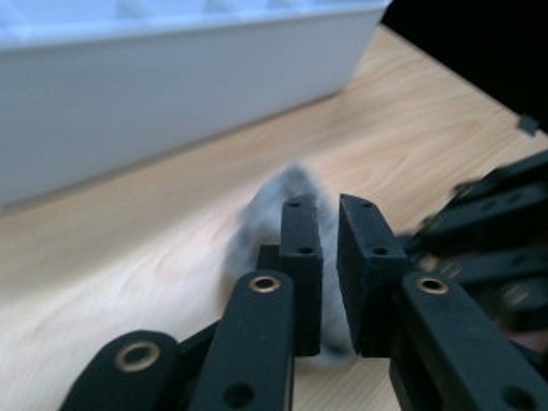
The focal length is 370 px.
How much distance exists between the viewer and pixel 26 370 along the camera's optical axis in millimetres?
124

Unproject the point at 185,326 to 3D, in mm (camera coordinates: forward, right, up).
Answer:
(147, -35, -48)

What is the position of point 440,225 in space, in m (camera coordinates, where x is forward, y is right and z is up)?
(0.147, 0.068, -0.008)

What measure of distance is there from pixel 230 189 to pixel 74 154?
0.08 m

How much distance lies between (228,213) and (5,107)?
0.331ft

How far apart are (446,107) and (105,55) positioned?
0.33m

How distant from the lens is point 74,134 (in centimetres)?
15.2

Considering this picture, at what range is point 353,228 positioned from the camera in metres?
0.09

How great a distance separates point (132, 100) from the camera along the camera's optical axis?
6.29 inches

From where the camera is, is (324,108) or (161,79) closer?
(161,79)

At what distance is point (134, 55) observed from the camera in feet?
0.47

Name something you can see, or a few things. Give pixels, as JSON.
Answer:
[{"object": "blurred sock", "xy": [288, 194]}]

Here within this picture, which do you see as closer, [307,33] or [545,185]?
[545,185]

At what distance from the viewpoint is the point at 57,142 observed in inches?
5.91

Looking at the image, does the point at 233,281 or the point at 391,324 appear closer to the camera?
the point at 391,324

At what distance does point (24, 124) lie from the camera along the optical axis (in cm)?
13.4

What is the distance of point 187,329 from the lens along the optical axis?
0.15 metres

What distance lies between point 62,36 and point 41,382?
0.11 meters
